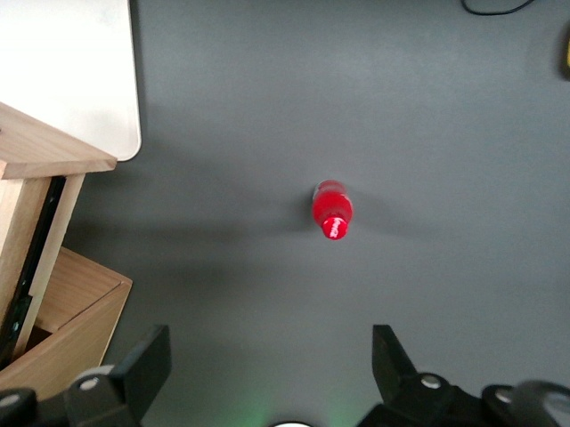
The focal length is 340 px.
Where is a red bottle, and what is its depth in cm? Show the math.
Pixel: (331, 202)
Opposite edges: (313, 209), (352, 209)
Size in pixels = 352 - 313 = 39 px
Actual size ≈ 4.9 cm
Distance = focal length * actual size / size in pixels = 340 * 4.9 / 39 = 42.7 cm
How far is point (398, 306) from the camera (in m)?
0.590
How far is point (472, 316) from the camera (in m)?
0.586
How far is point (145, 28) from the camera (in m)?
0.511
